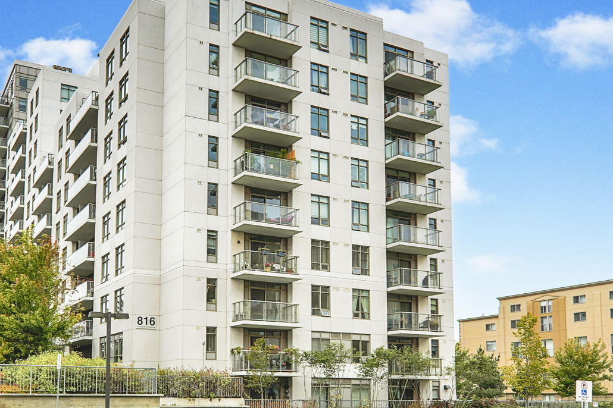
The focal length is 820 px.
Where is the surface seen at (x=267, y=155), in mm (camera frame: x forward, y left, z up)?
(45686, 2187, 2721)

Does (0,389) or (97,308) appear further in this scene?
(97,308)

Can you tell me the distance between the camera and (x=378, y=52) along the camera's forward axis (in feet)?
170

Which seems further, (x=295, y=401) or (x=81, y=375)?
(x=295, y=401)

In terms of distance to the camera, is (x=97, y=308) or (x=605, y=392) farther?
(x=605, y=392)

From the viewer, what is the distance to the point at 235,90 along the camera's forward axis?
45.8 metres

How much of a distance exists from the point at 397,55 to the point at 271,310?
1895cm

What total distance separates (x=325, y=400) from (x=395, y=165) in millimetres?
15592

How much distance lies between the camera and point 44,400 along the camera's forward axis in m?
30.5

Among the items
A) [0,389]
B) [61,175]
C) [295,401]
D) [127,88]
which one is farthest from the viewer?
[61,175]

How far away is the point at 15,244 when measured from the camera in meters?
54.0

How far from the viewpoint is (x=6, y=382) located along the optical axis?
31.2m

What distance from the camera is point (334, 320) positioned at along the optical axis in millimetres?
46307

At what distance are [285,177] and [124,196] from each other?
385 inches

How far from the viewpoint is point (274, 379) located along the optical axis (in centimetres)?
4213

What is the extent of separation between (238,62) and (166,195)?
338 inches

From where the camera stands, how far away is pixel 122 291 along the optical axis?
4610 cm

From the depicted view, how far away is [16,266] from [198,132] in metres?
12.0

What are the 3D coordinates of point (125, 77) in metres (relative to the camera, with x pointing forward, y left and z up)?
(49.31, 10.97, 7.69)

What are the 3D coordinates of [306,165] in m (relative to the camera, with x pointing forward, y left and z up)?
(47.49, 0.02, 2.27)

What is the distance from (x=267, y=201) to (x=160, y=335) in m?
9.43

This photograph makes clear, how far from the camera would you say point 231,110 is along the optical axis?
45.7 metres

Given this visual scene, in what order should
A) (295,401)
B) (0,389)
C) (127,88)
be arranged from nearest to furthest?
(0,389)
(295,401)
(127,88)
